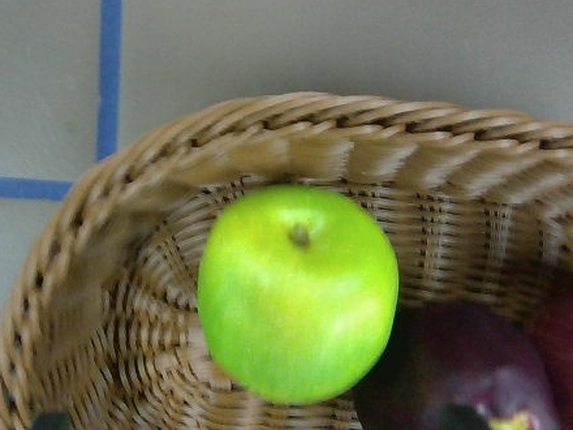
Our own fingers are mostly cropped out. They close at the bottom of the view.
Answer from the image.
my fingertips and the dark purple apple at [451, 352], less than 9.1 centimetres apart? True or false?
False.
